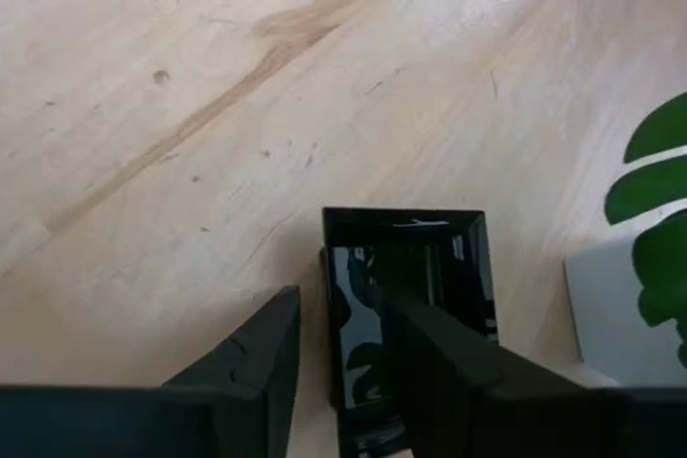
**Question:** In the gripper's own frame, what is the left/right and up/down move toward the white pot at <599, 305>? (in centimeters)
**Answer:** Go 11.4 centimeters to the right and 3.2 centimeters down.

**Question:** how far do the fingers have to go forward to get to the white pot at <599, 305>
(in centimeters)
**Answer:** Looks like 5.1 centimeters.

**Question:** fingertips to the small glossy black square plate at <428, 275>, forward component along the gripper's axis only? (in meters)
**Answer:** It's 0.012 meters.

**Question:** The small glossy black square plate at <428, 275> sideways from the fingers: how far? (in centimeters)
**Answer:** Close to 2.8 centimeters to the right.

